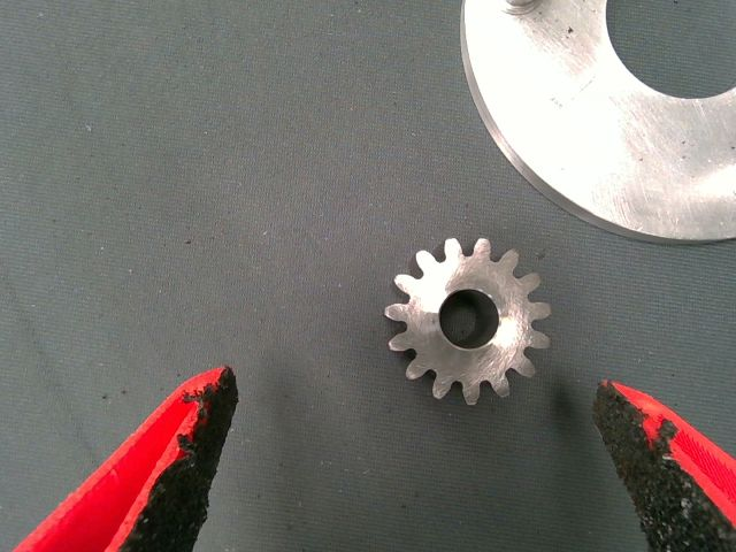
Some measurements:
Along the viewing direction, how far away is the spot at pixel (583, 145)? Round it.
The spot at pixel (583, 145) appears at a camera distance of 13 centimeters.
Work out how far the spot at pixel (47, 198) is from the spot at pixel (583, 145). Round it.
The distance separating the spot at pixel (47, 198) and the spot at pixel (583, 145) is roughly 16 centimeters.
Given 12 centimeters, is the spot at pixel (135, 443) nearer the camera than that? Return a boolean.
True
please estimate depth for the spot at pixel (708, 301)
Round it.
The depth of the spot at pixel (708, 301) is 13 centimeters.
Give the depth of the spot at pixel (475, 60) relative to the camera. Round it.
The spot at pixel (475, 60) is at a depth of 13 centimeters.
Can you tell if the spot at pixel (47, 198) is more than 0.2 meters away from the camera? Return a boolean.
False
